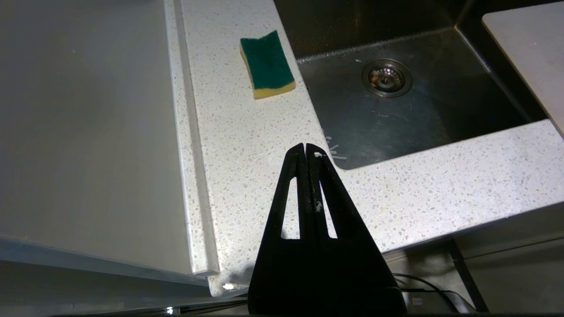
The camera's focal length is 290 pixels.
In this picture, how far from the camera is the sponge at column 261, row 49? [cm] Just the number.
41.6

Does the sponge at column 261, row 49 fit in 3 centimetres of space side to side?
nope

